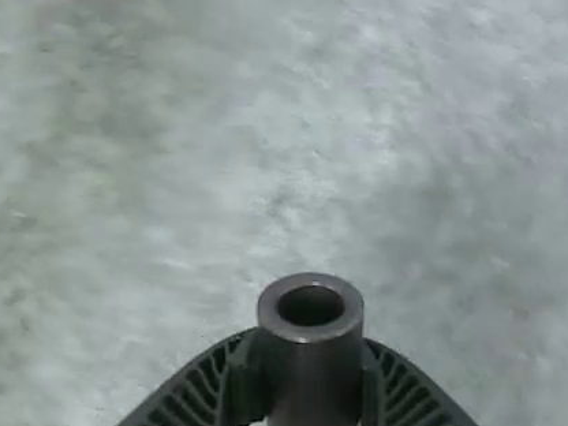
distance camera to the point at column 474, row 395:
22 cm.
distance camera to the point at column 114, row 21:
28 cm.
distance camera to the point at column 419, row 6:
27 cm.
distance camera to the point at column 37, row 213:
25 cm.
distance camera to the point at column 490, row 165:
24 cm.
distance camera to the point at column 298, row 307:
12 cm.
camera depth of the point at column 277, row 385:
11 cm.
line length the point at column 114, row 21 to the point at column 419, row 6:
13 cm.
